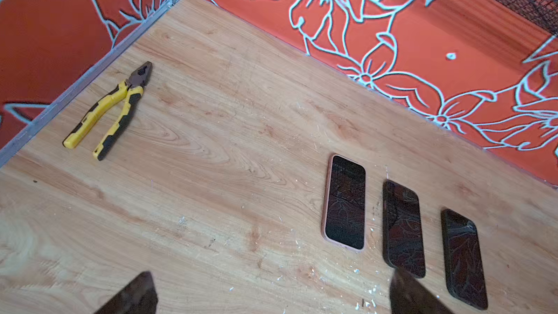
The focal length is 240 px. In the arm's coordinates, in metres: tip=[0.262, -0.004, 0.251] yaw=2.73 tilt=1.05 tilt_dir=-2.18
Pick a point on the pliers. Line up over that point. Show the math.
Pliers: at (96, 113)
Going straight down, the gripper lands at: (204, 297)
Offset right in the image ≈ -0.179 m
Offset up in the image ≈ 0.212 m
Image right, in the arm's axes = (cos(yaw), sin(yaw)) = (cos(2.73), sin(2.73)) = (-0.916, 0.400)
Image up, in the arm's axes = (-sin(yaw), cos(yaw)) = (-0.400, -0.916)
Move = offset right × image right + offset up × image up = -0.179 × (-0.916, 0.400) + 0.212 × (-0.400, -0.916) = (0.079, -0.266) m
New position = tip + move = (0.262, -0.004) + (0.079, -0.266) = (0.341, -0.270) m
Length of the move = √(0.079² + (-0.266)²) = 0.277 m
Already lined up (within 0.02 m)? 0.277 ≥ 0.02, so no
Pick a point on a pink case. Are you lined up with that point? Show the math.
Pink case: at (326, 200)
Going straight down, the gripper lands at: (204, 297)
Offset right in the image ≈ 0.185 m
Offset up in the image ≈ 0.131 m
Image right, in the arm's axes = (cos(yaw), sin(yaw)) = (cos(2.73), sin(2.73)) = (-0.916, 0.400)
Image up, in the arm's axes = (-sin(yaw), cos(yaw)) = (-0.400, -0.916)
Move = offset right × image right + offset up × image up = 0.185 × (-0.916, 0.400) + 0.131 × (-0.400, -0.916) = (-0.222, -0.046) m
New position = tip + move = (0.262, -0.004) + (-0.222, -0.046) = (0.040, -0.050) m
Length of the move = √((-0.222)² + (-0.046)²) = 0.227 m
Lined up (within 0.02 m)? 0.227 ≥ 0.02, so no
